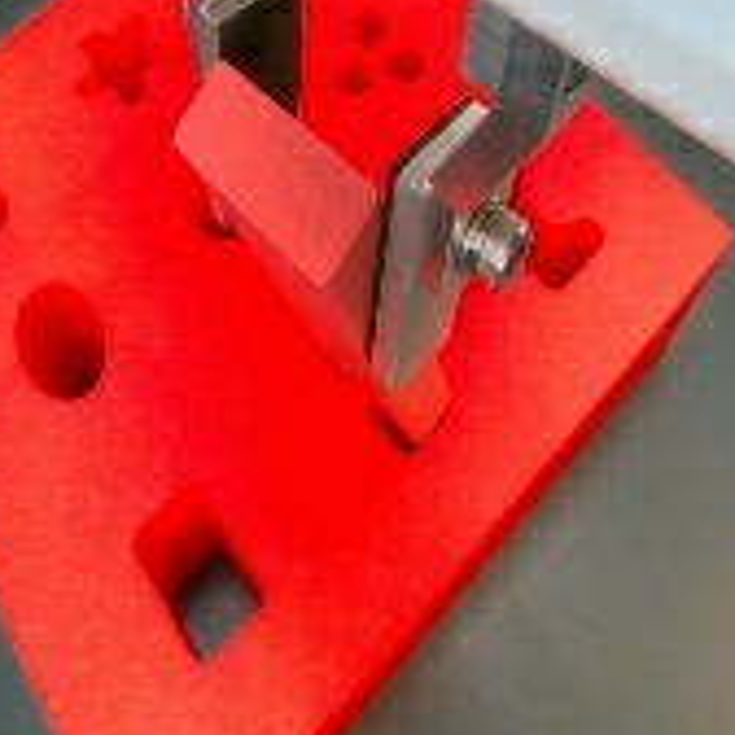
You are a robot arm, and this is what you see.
depth reading for the spot at (562, 273)	24.8 centimetres.
the spot at (334, 461) depth from viewpoint	20.0 centimetres.
the spot at (588, 387) camera range	21.1 centimetres.
